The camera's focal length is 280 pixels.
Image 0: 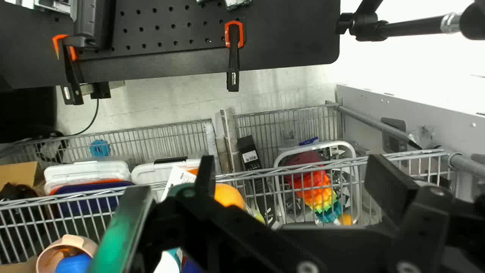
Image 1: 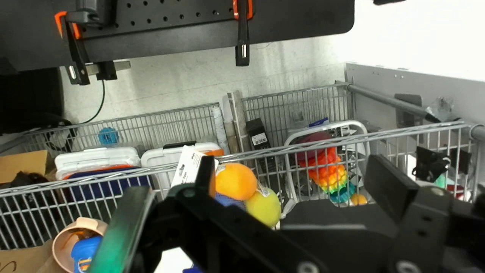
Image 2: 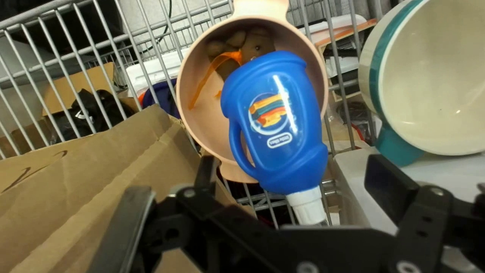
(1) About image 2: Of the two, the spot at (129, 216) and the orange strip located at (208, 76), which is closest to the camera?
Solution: The closer one is the spot at (129, 216).
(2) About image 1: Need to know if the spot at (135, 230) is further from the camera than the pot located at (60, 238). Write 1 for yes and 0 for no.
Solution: 0
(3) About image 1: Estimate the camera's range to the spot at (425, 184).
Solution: Roughly 52.0cm.
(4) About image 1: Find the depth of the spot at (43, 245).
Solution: Close to 56.6cm.
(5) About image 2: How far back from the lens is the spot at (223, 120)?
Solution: 26.7cm.
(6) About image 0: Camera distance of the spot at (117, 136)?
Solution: The camera is 123.4cm from the spot at (117, 136).
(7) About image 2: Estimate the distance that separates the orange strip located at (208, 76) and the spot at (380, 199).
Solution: 16.4cm
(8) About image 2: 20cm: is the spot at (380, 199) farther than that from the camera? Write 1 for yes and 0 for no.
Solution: 0
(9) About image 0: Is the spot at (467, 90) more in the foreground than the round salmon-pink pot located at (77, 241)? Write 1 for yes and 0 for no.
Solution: 0
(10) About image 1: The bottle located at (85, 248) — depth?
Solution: Approximately 52.3cm.
